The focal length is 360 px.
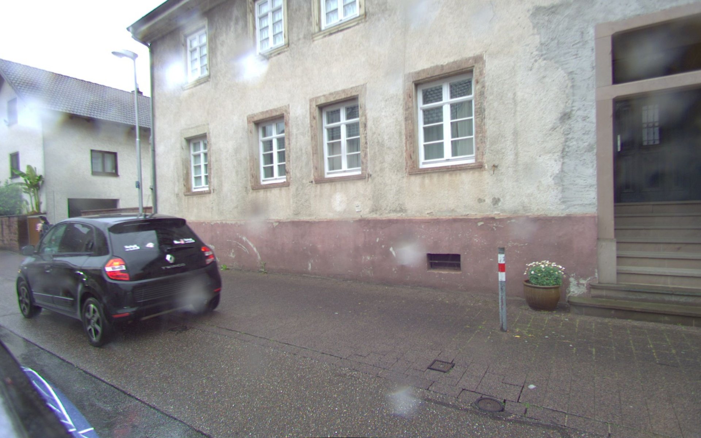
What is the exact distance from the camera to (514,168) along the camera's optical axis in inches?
213

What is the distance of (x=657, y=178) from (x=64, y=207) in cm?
2260

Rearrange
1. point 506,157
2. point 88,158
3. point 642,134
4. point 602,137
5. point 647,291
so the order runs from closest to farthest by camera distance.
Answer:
point 647,291 → point 602,137 → point 506,157 → point 642,134 → point 88,158

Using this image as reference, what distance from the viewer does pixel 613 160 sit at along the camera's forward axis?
15.5 ft

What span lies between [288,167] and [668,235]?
664 cm

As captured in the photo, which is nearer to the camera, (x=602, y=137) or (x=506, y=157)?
(x=602, y=137)

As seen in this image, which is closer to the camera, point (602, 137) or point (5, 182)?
point (602, 137)

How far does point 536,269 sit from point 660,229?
211cm

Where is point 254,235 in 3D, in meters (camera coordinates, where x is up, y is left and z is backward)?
(-0.41, 2.15, -8.61)

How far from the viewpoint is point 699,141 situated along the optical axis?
560 centimetres

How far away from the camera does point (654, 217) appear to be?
5.56 meters

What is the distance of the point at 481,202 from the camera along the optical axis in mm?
5679

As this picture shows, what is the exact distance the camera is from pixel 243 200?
349 inches

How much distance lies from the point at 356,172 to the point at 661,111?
16.8 feet

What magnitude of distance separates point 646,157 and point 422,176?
144 inches

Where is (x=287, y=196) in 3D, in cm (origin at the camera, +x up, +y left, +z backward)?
(45, 127, -800)

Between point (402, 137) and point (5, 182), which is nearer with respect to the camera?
point (402, 137)

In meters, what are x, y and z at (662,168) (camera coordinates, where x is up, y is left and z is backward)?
(0.77, -5.12, -5.89)

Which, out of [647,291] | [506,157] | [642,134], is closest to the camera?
[647,291]

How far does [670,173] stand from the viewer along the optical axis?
19.1 feet

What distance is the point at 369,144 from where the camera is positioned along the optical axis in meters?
6.78

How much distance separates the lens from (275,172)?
8.49 m

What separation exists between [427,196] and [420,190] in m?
0.17
